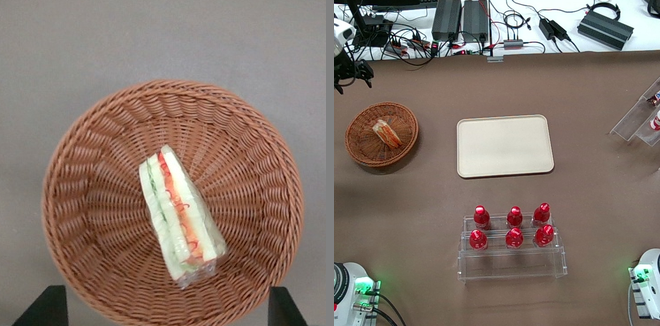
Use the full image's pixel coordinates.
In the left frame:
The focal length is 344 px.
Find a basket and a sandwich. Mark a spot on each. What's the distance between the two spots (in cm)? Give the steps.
Basket: pixel (106, 258), depth ≈ 43.4 cm
Sandwich: pixel (181, 217), depth ≈ 33.7 cm
Difference in the image plane ≈ 11.7 cm
Depth difference = 43.4 − 33.7 = 9.7 cm
Distance = √(difference in the image plane² + depth difference²) = √(11.7² + 9.7²) = 15.2 cm
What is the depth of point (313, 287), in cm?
45.4
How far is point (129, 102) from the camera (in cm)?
37.1
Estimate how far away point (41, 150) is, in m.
0.427
